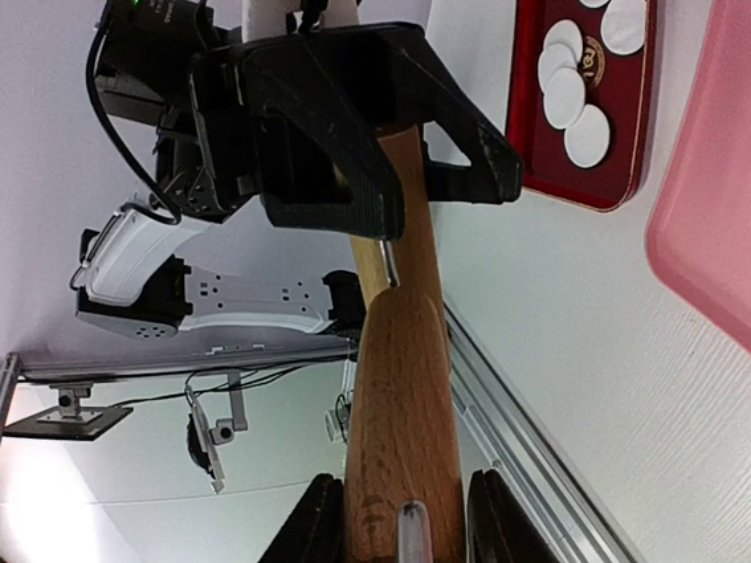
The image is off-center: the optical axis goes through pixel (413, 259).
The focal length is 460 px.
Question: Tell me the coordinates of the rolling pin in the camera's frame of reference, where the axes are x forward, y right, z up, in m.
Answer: [0.088, -0.002, -0.037]

